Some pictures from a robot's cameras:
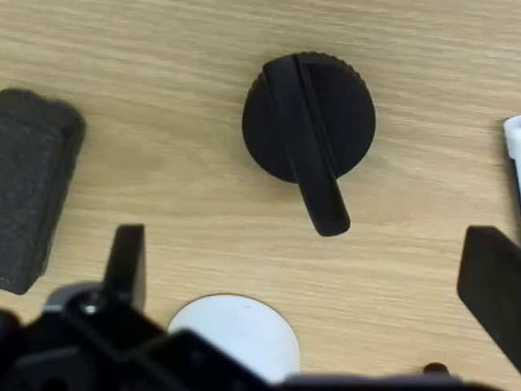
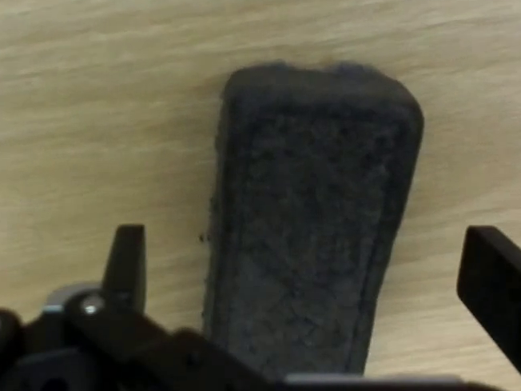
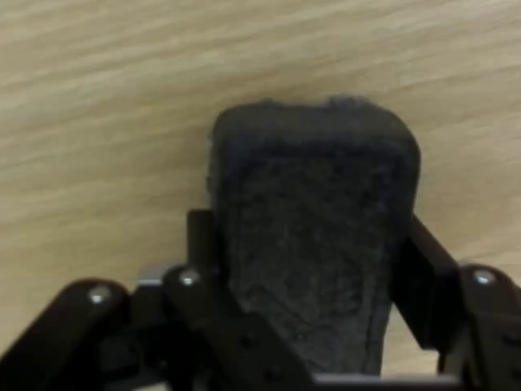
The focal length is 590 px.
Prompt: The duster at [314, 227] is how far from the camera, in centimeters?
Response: 14.7

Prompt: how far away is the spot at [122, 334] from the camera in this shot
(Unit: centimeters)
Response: 11.2

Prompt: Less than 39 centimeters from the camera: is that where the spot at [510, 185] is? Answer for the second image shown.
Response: yes

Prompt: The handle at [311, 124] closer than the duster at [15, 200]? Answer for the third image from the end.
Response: yes

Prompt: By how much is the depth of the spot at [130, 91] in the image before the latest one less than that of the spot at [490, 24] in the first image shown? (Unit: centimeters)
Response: 13.4

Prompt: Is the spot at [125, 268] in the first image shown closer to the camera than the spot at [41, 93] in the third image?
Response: yes

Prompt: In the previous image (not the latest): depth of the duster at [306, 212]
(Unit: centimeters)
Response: 16.0

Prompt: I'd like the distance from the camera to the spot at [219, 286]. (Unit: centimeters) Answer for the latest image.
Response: 12.3

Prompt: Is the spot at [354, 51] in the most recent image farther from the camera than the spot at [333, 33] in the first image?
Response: no

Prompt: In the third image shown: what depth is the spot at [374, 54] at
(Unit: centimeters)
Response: 16.4

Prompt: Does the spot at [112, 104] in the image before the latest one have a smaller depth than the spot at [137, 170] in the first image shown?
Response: yes

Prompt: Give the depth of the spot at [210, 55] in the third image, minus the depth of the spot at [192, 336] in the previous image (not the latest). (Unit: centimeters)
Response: 6.2

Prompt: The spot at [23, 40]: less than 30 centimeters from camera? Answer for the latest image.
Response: yes

